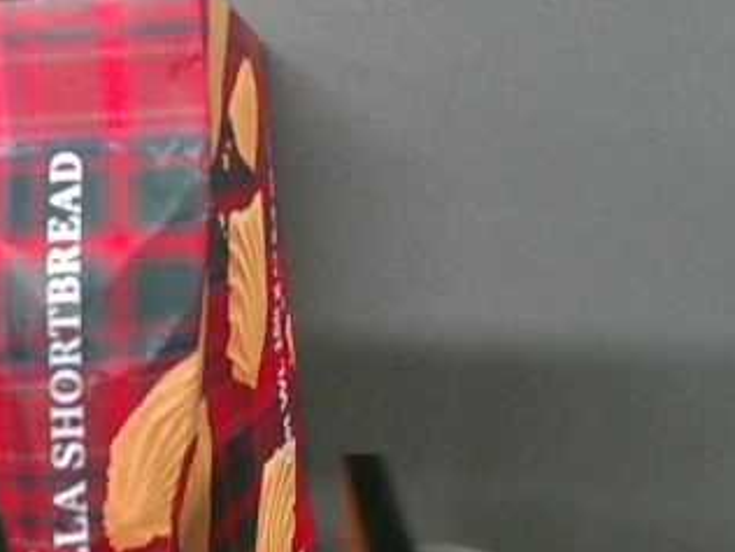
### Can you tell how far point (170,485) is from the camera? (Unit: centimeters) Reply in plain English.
Point (170,485) has a depth from the camera of 11.4 cm.

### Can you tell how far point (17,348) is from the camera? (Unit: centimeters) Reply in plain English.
Point (17,348) has a depth from the camera of 10.0 cm.

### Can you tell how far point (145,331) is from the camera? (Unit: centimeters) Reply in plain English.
Point (145,331) has a depth from the camera of 10.5 cm.

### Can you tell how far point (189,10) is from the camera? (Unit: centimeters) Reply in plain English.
Point (189,10) has a depth from the camera of 10.2 cm.

